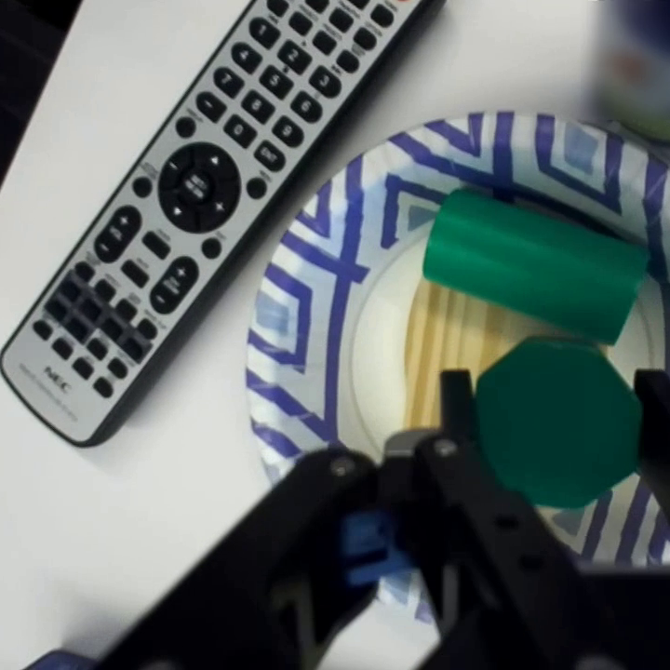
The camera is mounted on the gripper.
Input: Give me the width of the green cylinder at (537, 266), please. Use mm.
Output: 30
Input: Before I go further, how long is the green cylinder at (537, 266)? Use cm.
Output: 6.2
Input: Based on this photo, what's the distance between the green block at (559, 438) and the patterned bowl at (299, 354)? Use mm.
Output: 92
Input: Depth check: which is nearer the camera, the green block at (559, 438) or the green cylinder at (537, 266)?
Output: green block
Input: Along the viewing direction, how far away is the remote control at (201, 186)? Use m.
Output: 0.227
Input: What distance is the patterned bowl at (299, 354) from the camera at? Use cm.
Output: 21.6
